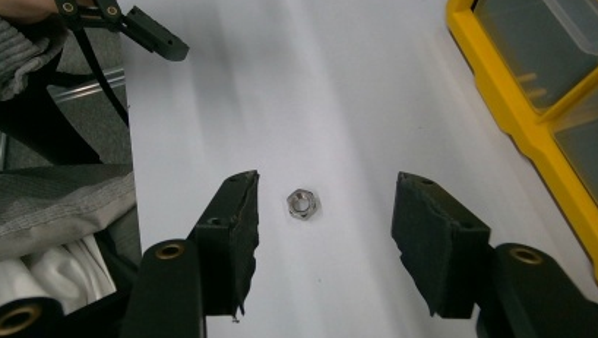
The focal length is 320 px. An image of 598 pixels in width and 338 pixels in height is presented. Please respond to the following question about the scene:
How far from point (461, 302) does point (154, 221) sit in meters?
0.247

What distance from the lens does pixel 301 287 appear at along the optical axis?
0.763ft

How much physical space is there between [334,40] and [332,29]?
0.013 meters

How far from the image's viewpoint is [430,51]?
11.84 inches

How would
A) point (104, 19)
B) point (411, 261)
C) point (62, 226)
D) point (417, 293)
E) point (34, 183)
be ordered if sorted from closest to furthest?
point (411, 261)
point (104, 19)
point (417, 293)
point (62, 226)
point (34, 183)

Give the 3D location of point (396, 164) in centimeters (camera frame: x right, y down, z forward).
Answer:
(8.0, -0.4, 26.1)

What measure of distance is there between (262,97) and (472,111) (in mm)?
186

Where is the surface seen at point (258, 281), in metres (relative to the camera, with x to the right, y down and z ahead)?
(-0.031, 0.085, 0.237)

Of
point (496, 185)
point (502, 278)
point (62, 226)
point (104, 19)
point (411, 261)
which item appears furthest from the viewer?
point (62, 226)

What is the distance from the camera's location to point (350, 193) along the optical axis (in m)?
0.256

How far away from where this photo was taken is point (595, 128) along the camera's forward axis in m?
0.200

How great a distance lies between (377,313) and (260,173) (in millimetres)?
140

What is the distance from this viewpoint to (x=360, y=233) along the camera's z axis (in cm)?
24.3

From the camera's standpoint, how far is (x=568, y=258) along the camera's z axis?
0.222m

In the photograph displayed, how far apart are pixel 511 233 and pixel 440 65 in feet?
0.516

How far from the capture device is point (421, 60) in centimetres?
29.8

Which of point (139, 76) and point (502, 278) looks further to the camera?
point (139, 76)

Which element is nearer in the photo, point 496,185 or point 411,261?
point 411,261

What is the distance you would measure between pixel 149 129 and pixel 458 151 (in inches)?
10.80

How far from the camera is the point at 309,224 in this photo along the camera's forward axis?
250 mm

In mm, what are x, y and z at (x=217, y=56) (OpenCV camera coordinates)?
(-84, -115, 324)

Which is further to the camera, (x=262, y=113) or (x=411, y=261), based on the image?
(x=262, y=113)

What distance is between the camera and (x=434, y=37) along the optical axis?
306mm
